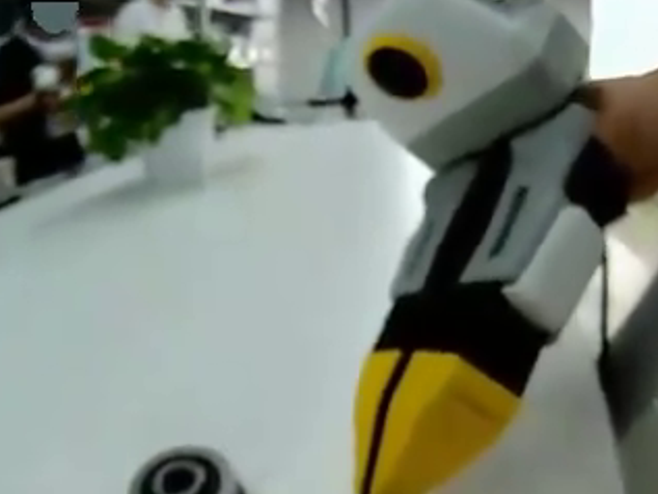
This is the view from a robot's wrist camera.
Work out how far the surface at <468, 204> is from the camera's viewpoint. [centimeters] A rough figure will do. Approximately 15 cm.
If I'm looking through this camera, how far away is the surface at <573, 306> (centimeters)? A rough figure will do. Approximately 10 cm.
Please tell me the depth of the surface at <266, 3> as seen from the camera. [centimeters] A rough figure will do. Approximately 418 cm.
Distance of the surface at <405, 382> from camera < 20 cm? Yes.
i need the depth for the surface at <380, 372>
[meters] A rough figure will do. Approximately 0.13 m.
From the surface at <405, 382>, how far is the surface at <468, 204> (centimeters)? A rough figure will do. Approximately 7 cm.
